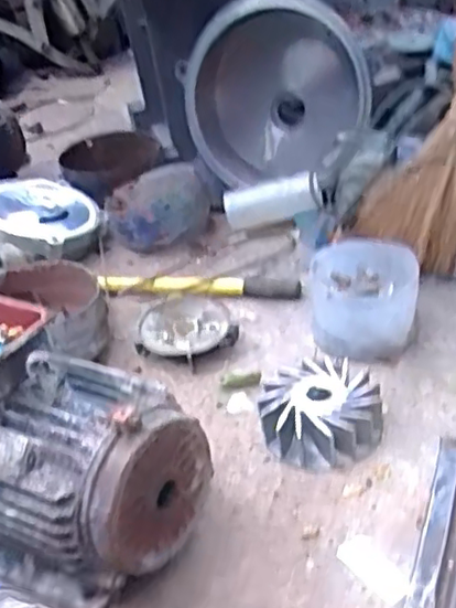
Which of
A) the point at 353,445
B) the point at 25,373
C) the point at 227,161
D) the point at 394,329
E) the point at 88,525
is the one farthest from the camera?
the point at 227,161

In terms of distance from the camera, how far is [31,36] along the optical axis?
7.497ft

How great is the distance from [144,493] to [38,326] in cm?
18.6

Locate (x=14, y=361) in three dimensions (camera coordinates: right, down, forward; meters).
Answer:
(-0.183, 0.052, 0.620)

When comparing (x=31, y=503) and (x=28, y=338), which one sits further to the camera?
(x=28, y=338)

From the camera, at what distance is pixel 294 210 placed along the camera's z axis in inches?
49.87

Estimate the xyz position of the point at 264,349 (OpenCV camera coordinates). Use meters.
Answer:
(0.054, 0.067, 1.005)

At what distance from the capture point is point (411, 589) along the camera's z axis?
623 millimetres

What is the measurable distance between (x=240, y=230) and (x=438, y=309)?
447mm

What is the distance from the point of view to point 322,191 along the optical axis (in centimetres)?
128.0

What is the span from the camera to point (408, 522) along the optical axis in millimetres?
692

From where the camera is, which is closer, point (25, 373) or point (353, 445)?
point (25, 373)

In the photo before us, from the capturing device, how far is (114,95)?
1980mm

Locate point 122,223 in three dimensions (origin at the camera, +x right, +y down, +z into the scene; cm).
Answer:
(-18.1, -13.3, 128.7)

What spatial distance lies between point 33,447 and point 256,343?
18.06 inches

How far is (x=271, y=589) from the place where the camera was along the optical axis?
654mm

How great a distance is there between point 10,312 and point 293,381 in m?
0.332

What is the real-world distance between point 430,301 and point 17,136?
977mm

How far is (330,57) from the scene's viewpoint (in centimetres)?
140.9

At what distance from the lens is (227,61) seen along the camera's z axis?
1.317 meters

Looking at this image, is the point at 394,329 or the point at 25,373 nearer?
the point at 25,373

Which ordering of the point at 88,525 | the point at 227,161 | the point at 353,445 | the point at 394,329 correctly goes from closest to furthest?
the point at 88,525, the point at 353,445, the point at 394,329, the point at 227,161

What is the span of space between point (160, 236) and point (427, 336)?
0.512m
